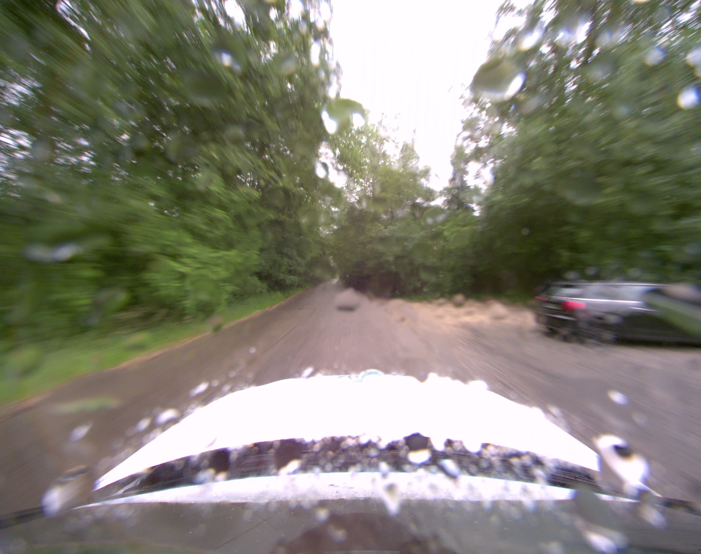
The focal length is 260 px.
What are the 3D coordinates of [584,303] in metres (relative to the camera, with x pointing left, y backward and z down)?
(-5.09, -5.84, 0.62)

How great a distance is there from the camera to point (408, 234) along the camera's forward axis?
21.3m

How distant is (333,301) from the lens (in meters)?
15.8

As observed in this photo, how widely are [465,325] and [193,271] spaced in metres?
8.00

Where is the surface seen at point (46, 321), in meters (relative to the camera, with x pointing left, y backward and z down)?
(5.88, -5.00, 0.87)

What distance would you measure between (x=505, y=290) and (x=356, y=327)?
14367 mm

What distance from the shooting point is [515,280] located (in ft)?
59.4

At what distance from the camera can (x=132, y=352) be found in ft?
16.8

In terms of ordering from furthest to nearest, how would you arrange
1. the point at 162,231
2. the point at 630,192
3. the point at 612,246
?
the point at 612,246, the point at 630,192, the point at 162,231

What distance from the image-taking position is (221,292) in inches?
320

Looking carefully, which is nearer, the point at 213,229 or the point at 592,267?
the point at 213,229

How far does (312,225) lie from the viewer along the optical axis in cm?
2561

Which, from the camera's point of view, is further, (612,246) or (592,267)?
(612,246)

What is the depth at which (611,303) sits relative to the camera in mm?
5762

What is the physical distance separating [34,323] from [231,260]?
3.82 metres

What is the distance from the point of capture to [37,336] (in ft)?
16.2

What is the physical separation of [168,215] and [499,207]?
13.1 metres

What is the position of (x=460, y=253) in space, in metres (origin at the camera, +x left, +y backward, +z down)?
(-7.39, -18.41, -1.50)

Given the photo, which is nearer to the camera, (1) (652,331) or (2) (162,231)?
(1) (652,331)

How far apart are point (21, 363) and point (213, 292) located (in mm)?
3997

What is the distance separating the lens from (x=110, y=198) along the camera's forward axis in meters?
5.07

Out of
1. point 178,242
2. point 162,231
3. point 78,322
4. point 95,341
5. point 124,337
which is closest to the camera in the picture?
point 95,341

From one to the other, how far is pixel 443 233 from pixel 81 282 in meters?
17.5
